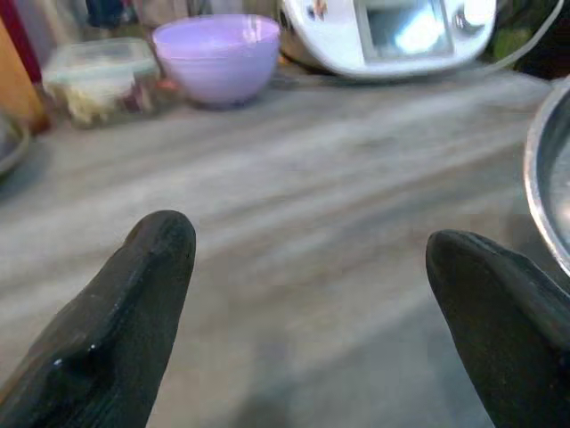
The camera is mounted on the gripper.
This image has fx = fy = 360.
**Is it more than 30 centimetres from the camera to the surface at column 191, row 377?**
no

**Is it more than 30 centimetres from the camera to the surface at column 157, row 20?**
yes

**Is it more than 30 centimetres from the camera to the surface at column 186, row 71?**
yes

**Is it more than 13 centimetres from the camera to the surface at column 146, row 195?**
yes

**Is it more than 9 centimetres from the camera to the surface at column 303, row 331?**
yes

